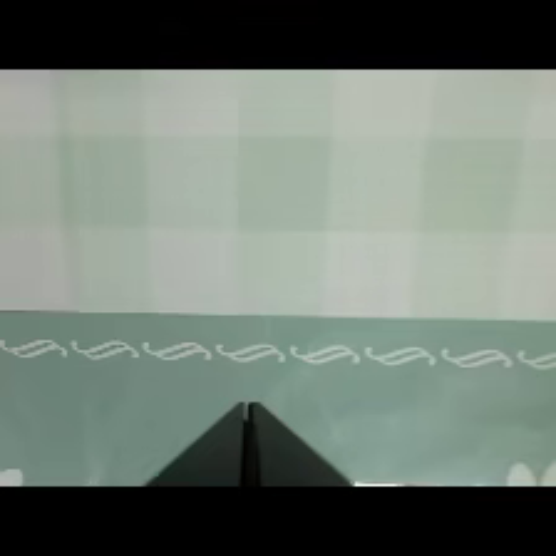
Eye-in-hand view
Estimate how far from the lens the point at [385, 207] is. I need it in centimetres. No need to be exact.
27 cm

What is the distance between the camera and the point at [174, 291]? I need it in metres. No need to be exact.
0.29 m

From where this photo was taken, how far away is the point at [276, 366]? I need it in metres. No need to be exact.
0.30 m

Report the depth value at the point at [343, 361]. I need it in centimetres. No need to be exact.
29 cm

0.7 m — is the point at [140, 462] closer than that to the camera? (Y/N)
Y

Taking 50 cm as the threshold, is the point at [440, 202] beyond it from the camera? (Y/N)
N

